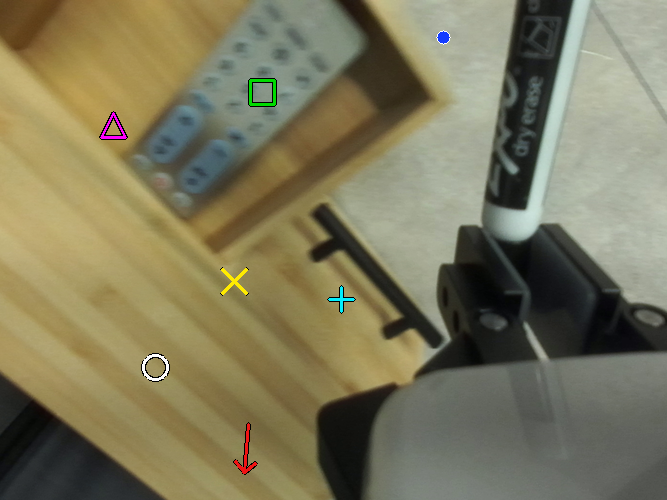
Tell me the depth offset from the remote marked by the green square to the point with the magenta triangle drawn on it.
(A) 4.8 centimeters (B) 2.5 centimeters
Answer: A
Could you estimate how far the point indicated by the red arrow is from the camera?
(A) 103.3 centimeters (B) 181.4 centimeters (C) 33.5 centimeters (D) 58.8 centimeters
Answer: C
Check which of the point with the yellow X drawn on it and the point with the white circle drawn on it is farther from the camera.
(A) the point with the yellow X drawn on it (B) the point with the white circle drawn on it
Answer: B
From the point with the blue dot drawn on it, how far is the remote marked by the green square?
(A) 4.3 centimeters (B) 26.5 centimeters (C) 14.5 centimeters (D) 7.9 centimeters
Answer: C
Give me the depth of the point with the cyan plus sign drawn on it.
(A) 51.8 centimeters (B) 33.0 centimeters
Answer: B
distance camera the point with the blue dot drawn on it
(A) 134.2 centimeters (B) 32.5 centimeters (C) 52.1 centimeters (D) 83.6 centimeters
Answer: B
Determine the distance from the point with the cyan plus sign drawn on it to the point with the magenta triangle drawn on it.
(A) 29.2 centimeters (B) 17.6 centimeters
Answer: B
